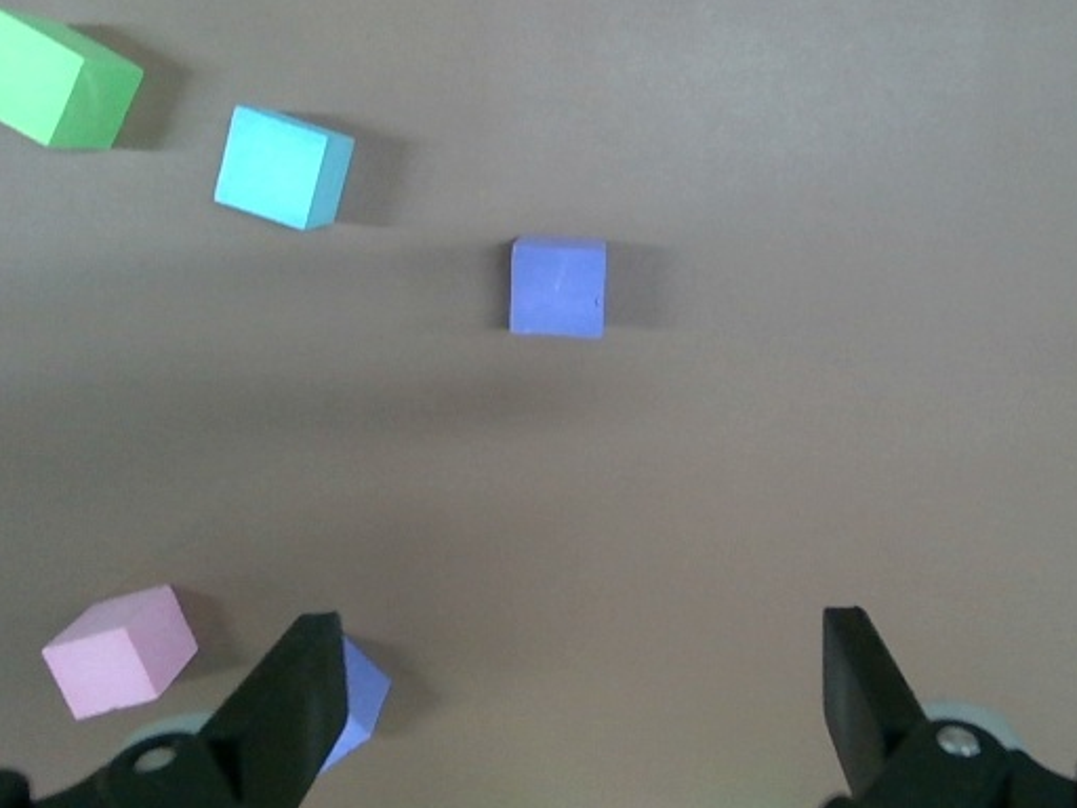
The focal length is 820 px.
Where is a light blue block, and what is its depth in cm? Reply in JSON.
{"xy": [282, 173], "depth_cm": 50.4}
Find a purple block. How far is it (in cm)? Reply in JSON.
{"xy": [558, 276], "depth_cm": 52.3}
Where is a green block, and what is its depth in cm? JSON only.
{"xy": [38, 76], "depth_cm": 49.0}
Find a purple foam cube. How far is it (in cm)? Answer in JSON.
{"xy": [367, 682], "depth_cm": 61.8}
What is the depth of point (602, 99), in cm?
55.8
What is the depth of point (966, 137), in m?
0.57
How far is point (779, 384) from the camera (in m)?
0.60
